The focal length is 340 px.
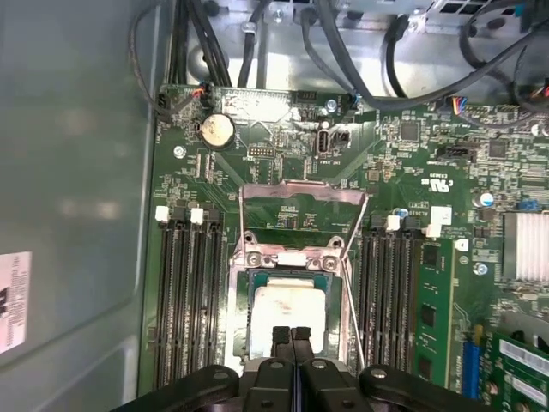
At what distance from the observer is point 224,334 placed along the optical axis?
0.688ft

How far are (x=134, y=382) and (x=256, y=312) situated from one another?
3.47 inches

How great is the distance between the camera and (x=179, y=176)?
0.215m

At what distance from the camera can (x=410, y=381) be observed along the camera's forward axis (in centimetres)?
10.0

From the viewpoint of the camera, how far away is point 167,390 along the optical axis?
0.094 metres

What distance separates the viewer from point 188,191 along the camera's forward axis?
215mm

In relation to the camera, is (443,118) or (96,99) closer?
(96,99)

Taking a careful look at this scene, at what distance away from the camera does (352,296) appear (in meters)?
0.212

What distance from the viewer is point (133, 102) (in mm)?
185

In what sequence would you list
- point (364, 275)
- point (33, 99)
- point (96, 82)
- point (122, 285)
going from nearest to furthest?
point (33, 99) < point (96, 82) < point (122, 285) < point (364, 275)

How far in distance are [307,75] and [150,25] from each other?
0.103 metres

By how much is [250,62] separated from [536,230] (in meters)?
0.213

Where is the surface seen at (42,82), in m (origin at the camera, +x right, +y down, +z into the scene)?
(-0.074, -0.041, 0.108)

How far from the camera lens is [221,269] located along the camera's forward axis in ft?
0.695

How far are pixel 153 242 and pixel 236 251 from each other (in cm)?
5.2

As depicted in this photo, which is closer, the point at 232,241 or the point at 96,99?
the point at 96,99

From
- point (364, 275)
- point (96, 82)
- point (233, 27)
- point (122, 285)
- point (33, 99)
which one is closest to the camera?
point (33, 99)

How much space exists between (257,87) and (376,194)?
0.107 meters

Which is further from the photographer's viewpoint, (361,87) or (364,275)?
(364,275)

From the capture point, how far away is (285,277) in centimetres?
20.7

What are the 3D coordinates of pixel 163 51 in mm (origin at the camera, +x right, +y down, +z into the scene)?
(-71, -104, 221)

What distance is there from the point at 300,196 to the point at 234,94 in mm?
78

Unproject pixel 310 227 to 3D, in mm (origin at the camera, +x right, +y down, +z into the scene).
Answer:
(24, 11, 215)
